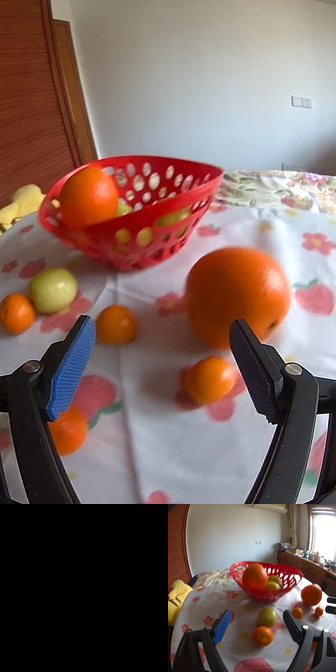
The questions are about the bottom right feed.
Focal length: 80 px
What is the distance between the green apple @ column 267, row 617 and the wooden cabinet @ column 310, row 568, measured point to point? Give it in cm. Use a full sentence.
The straight-line distance between the green apple @ column 267, row 617 and the wooden cabinet @ column 310, row 568 is 148.8 cm.
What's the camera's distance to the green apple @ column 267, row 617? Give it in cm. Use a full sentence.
In camera coordinates, the green apple @ column 267, row 617 has a depth of 16.2 cm.
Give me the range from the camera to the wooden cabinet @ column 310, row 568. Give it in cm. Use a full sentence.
The wooden cabinet @ column 310, row 568 sits 114.8 cm from the camera.
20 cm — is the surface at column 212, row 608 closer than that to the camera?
No
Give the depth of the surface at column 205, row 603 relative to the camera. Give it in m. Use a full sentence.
The z-distance from the camera to the surface at column 205, row 603 is 0.254 m.
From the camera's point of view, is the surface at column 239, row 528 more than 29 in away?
Yes
